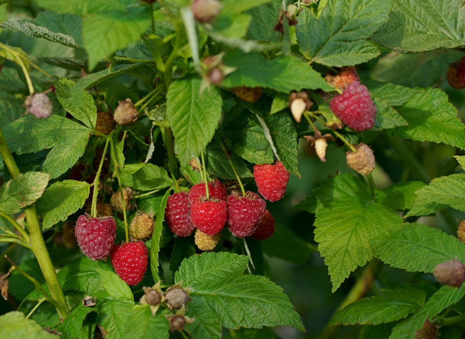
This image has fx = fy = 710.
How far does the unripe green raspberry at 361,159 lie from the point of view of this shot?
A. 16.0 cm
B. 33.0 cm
B
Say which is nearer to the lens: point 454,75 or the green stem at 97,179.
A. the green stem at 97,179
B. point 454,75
A
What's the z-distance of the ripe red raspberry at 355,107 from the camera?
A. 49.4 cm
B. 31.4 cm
B
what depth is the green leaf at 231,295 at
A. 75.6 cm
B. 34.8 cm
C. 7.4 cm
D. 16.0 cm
B
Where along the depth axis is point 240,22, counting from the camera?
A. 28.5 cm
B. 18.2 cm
A
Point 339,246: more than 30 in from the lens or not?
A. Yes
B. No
B
